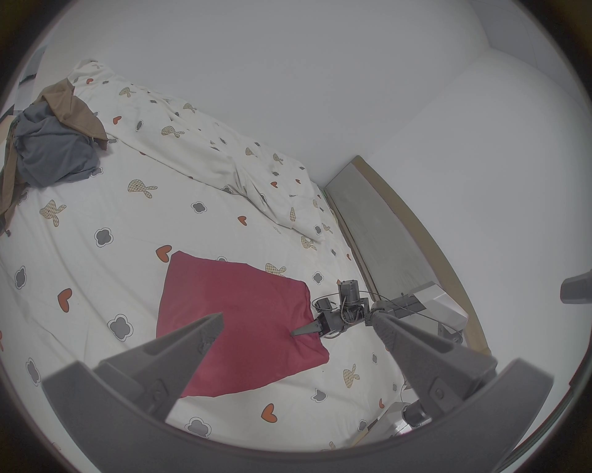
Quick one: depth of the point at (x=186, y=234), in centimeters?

Maybe 35.6cm.

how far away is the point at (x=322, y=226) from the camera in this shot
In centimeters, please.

89.2cm.

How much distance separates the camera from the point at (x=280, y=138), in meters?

I'd say 0.948m.

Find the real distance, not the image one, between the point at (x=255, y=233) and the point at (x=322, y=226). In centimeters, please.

Somewhere around 46.9cm.

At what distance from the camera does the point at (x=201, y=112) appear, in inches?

Looks like 27.0in.

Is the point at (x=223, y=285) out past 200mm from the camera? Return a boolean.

true

